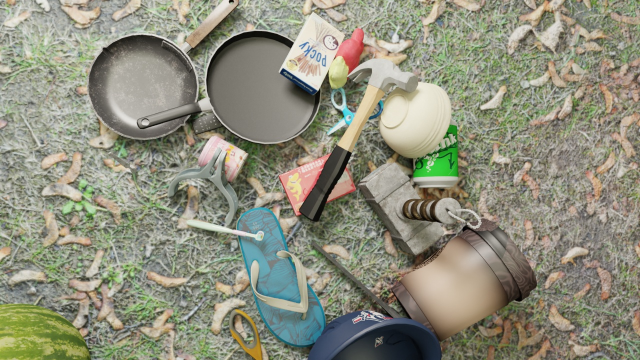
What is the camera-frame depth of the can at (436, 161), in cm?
92.2
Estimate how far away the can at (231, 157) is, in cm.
87.6
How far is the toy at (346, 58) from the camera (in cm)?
90.7
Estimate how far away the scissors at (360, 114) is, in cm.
90.7
